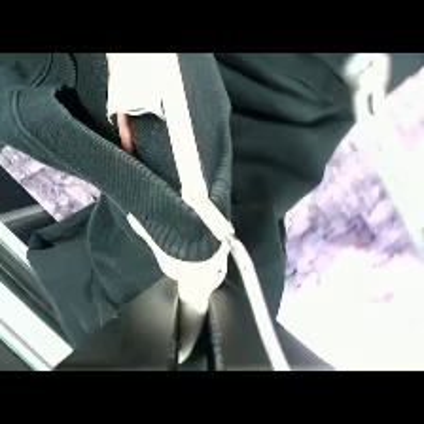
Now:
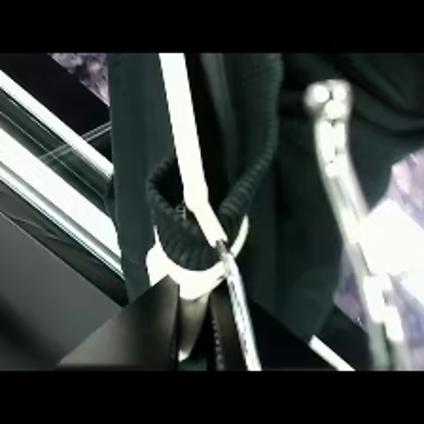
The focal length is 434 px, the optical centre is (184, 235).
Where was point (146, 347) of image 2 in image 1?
on the gripper
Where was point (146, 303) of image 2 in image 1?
on the gripper
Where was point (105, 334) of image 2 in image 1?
on the gripper
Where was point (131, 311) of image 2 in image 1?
on the gripper
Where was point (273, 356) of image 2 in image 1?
on the gripper
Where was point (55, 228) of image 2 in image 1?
out of view
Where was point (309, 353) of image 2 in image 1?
on the gripper
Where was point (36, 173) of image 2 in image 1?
out of view
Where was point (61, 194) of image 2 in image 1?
out of view
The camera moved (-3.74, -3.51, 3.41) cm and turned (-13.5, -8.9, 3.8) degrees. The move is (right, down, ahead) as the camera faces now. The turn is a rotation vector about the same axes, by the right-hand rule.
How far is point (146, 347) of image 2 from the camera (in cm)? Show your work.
In image 1: it moves with the camera, so can't triangulate
Estimated depth ≈ 10.2 cm
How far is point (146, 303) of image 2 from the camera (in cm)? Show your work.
In image 1: it moves with the camera, so can't triangulate
Estimated depth ≈ 12.8 cm
